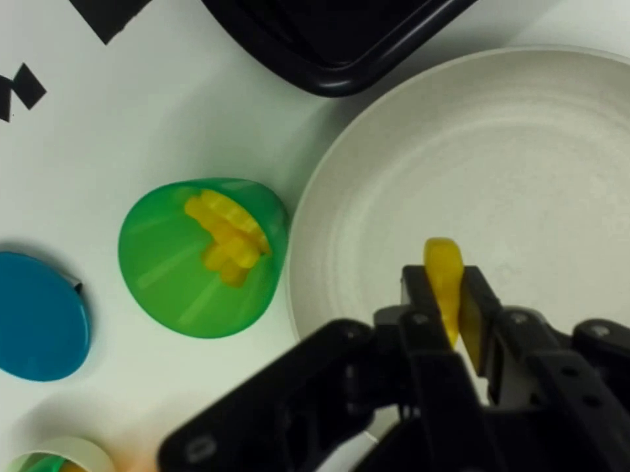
Please compute the straight-line distance between the point at 102,144 and the point at 50,332. [mm] Number only.
138
Work out how far the blue disc is from the camera's viewpoint. [mm] Number only. Not visible? Then just say "missing".
347
Let me know whether the yellow chip @ 443,255 is farther from the camera than 200 millimeters. Not visible? Then just say "missing".
nope
Point to the whitish plate. Not visible? Then just say "missing".
550,190
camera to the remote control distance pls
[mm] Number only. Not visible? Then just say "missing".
missing
If you measured from the camera, would the point at 546,141 or the point at 51,434 be closer?
point at 546,141
